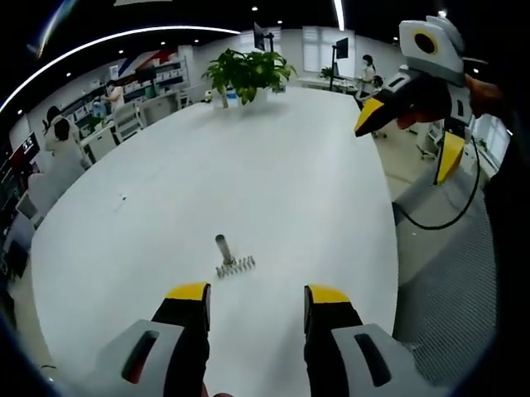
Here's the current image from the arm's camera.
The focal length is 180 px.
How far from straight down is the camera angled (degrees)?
About 47 deg

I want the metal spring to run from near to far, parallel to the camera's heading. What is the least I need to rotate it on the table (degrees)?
About 71 deg

